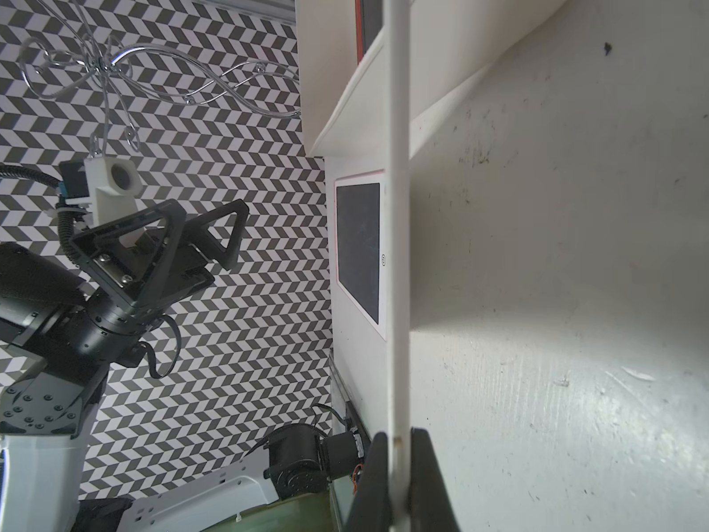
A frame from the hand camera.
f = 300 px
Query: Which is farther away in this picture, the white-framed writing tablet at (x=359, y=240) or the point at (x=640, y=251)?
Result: The white-framed writing tablet at (x=359, y=240), I'd say.
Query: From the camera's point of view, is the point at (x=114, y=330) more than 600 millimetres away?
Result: No
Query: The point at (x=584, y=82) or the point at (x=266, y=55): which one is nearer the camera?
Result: Should be the point at (x=584, y=82).
